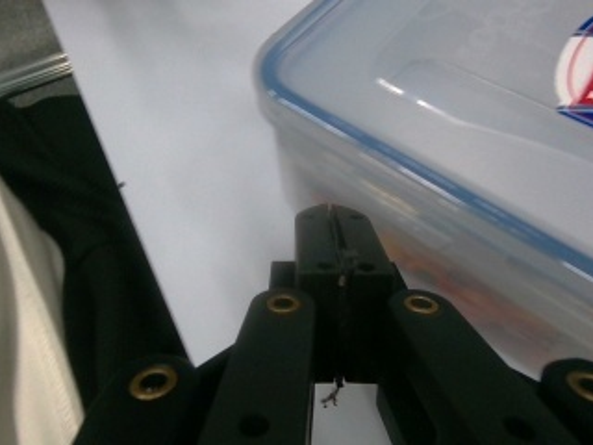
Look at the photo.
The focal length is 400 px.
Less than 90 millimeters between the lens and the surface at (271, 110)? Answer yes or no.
No
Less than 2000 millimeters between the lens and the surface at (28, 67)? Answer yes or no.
Yes
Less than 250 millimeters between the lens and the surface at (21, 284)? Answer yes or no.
Yes
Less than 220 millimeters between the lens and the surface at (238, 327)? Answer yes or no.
Yes
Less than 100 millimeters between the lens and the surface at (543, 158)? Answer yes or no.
No
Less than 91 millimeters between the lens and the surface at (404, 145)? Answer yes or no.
No
